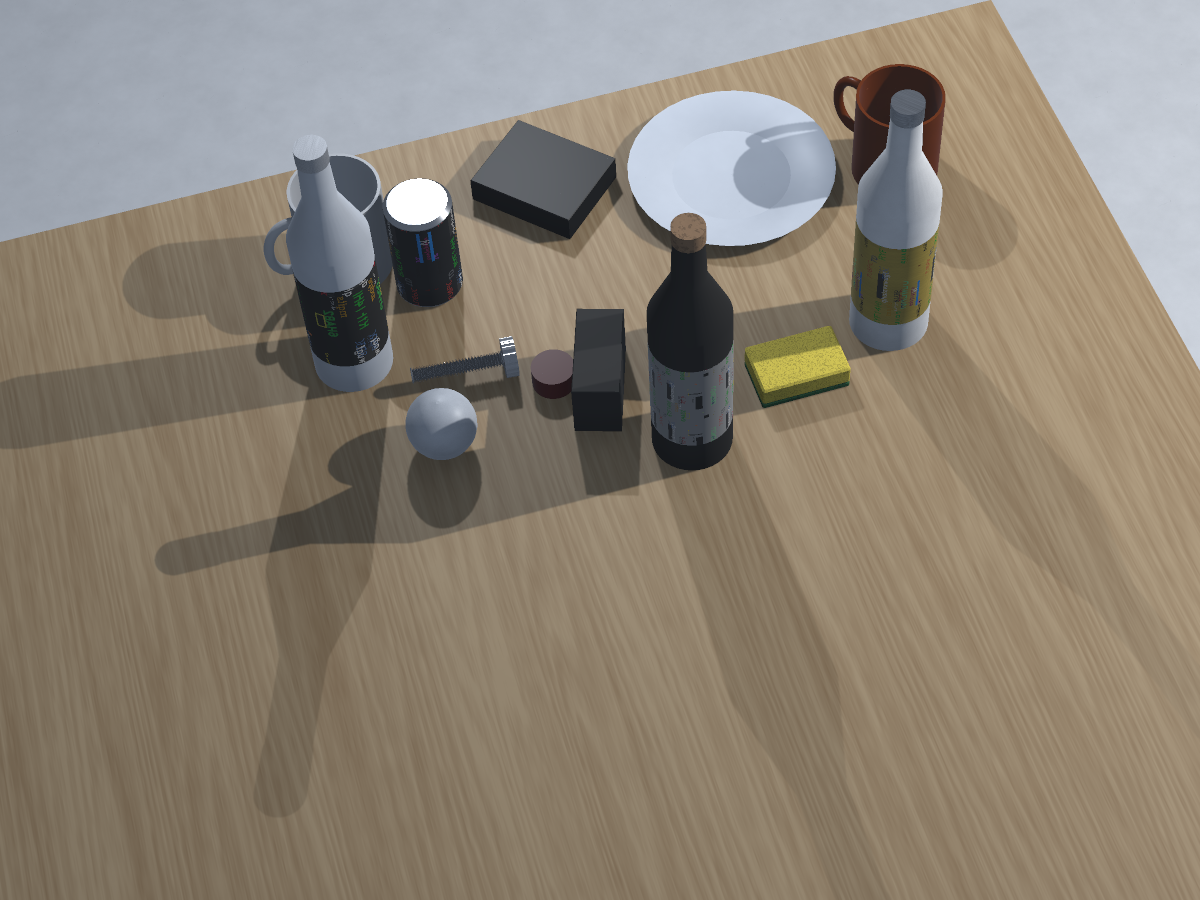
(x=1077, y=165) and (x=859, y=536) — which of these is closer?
(x=859, y=536)

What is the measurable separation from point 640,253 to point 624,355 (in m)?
0.142

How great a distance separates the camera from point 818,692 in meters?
2.052

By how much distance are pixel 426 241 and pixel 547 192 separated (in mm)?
177

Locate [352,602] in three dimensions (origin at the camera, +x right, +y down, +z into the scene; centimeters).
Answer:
(-22.2, 13.7, 212.6)

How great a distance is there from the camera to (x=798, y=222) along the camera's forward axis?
2.342 metres

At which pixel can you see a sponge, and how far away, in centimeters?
(797, 366), 222.5 centimeters

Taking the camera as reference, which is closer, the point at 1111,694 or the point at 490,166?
the point at 1111,694

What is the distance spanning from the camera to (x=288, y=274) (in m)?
2.318

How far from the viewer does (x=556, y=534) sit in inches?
85.01

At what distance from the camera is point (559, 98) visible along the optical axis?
11.088ft

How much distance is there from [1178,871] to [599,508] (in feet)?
1.982

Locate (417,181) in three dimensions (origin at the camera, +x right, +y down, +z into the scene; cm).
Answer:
(-17.4, -25.6, 225.3)

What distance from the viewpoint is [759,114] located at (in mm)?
2435

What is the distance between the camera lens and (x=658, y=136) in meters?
2.421

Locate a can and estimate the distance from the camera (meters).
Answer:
[423,242], 2.237 meters

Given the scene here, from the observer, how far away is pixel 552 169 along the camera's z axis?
2378 mm

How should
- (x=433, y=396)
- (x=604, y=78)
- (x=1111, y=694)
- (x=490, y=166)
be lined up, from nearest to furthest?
(x=1111, y=694), (x=433, y=396), (x=490, y=166), (x=604, y=78)

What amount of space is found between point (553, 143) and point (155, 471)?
1.730 feet
